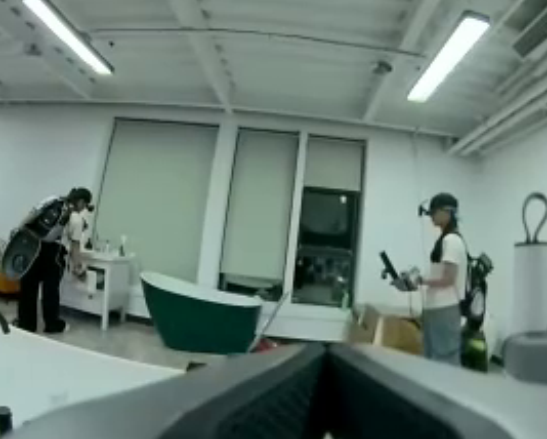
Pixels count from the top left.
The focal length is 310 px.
The depth at the surface at [29, 122] is 3.8 m.
The depth at the surface at [162, 191] is 3.7 m.
The depth at the surface at [498, 74] is 2.2 m.
The depth at the surface at [48, 288] is 2.4 m.
The depth at the surface at [380, 93] is 2.7 m.
The depth at the surface at [117, 158] is 3.8 m.
